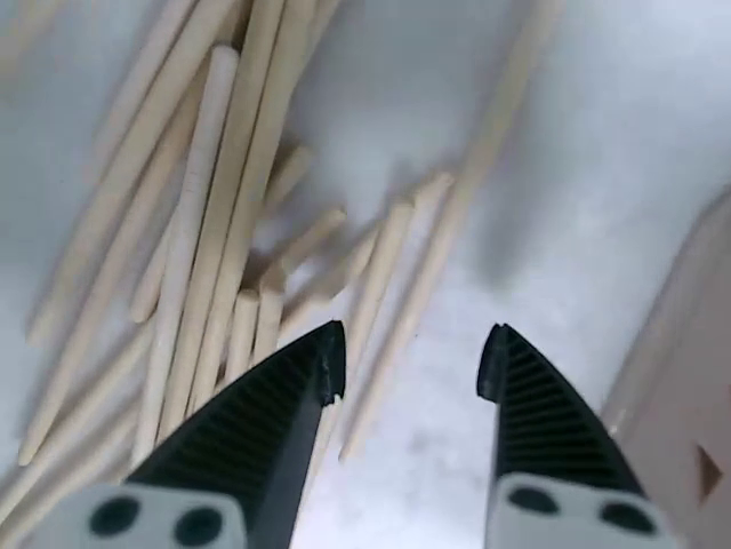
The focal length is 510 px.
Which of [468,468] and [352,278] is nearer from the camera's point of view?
[352,278]

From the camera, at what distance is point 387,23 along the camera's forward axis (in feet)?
0.352

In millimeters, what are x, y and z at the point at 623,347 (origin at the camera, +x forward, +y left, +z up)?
(138, -65, -19)

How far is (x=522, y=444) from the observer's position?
89mm

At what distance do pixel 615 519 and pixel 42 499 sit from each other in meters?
0.168

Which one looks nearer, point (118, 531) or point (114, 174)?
point (118, 531)

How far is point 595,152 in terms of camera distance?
0.387 ft

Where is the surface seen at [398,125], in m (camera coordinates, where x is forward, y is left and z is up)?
(0.116, -0.005, 0.034)

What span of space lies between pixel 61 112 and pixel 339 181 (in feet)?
0.207

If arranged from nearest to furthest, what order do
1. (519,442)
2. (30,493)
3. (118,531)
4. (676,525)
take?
1. (118,531)
2. (519,442)
3. (676,525)
4. (30,493)

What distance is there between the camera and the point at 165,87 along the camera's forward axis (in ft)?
0.366

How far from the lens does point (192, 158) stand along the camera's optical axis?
11.7 centimetres

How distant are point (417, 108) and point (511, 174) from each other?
27 mm

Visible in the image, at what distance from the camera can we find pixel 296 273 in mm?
130

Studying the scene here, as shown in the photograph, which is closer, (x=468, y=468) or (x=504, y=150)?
(x=504, y=150)

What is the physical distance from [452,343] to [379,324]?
0.067 feet

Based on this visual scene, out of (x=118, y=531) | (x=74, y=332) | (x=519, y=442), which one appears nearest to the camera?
(x=118, y=531)

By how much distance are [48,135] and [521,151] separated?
0.351 feet

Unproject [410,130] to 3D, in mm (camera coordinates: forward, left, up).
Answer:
(116, -8, 32)

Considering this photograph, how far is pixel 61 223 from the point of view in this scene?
125mm

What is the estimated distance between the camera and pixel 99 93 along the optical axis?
11.3 centimetres

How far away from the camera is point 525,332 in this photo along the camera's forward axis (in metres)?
0.137

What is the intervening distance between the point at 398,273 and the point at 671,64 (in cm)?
7.6
